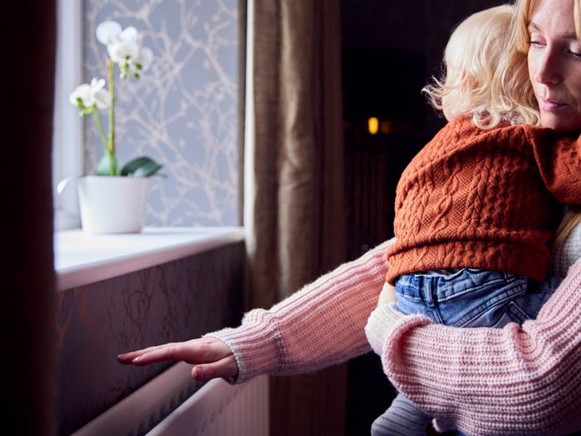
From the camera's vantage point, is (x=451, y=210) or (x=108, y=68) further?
(x=108, y=68)

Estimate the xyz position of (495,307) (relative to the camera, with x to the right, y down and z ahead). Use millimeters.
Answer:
(261, 114, 824)

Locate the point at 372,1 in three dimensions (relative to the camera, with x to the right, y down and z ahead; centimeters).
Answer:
(38, -99, 300)

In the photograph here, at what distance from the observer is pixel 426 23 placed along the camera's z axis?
2974mm

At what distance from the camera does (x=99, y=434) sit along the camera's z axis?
3.03 feet

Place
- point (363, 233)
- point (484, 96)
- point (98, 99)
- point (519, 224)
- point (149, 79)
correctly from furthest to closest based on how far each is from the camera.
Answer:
point (363, 233) → point (149, 79) → point (98, 99) → point (484, 96) → point (519, 224)

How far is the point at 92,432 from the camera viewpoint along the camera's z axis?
0.90m

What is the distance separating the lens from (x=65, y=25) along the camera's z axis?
1758mm

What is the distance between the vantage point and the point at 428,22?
2974 millimetres

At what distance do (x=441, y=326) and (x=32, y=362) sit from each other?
49cm

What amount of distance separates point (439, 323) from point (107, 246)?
656 millimetres

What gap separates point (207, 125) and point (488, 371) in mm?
1301

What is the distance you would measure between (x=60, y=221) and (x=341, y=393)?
0.94 metres

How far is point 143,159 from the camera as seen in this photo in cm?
158

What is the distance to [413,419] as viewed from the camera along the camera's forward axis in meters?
0.95

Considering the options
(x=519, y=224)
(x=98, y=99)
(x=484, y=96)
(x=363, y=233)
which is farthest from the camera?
(x=363, y=233)

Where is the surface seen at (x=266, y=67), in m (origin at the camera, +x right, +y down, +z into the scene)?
(-0.06, -0.39, 1.72)

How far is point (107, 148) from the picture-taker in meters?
1.51

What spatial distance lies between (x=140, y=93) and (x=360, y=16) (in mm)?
1494

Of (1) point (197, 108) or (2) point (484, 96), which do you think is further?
(1) point (197, 108)

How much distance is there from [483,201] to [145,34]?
127 centimetres

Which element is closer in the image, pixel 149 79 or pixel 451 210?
pixel 451 210

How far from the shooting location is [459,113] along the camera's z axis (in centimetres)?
104
